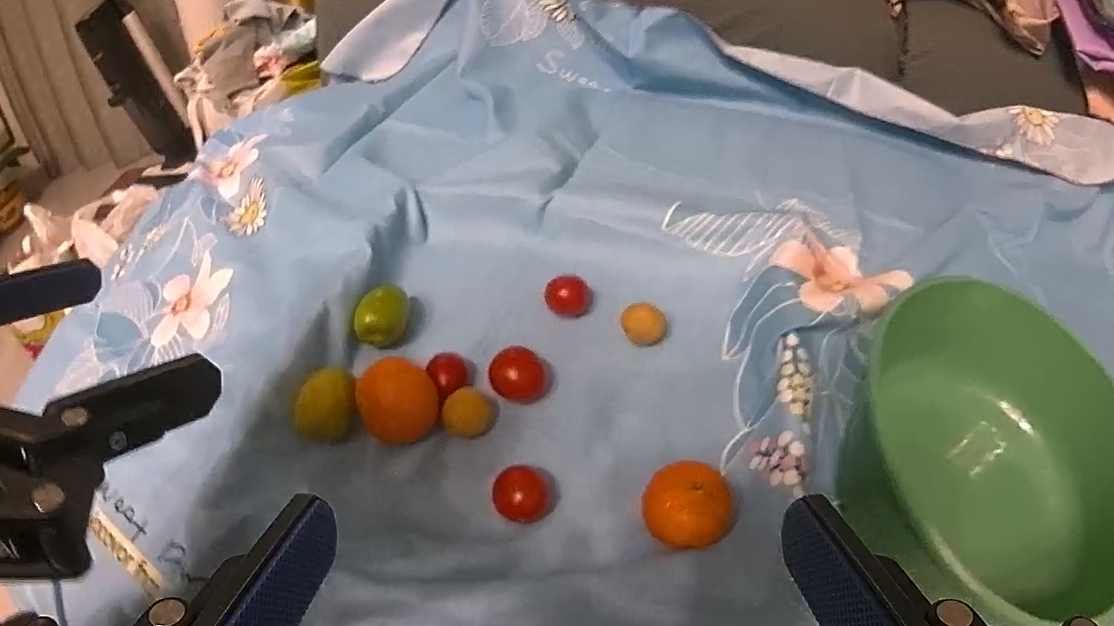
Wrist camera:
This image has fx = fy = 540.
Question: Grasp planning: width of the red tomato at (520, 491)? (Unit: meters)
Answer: 0.026 m

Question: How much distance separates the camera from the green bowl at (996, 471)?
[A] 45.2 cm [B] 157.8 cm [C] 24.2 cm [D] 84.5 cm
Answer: [C]

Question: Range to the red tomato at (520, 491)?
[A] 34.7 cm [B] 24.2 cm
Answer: [B]

